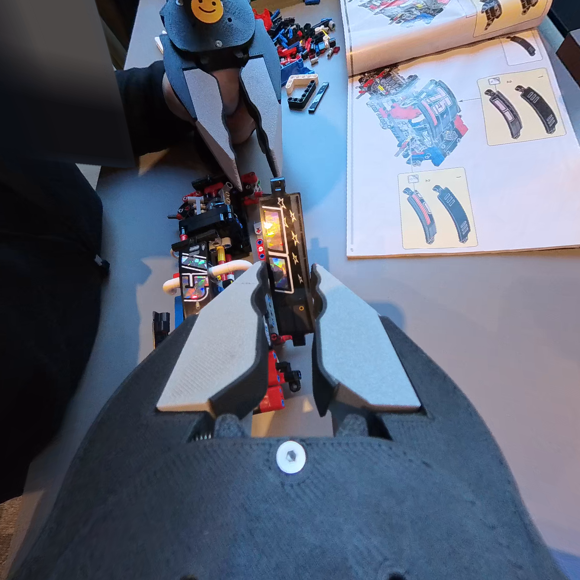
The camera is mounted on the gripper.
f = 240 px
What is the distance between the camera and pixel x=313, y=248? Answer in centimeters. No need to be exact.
about 25 centimeters

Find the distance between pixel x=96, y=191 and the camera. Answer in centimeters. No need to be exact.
about 36 centimeters

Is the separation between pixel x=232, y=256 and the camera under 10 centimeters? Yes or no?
no

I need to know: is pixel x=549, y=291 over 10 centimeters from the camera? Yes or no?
yes

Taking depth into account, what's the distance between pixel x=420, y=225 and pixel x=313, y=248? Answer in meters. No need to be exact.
about 0.10 meters

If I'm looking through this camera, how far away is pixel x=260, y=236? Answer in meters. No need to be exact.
about 0.26 meters

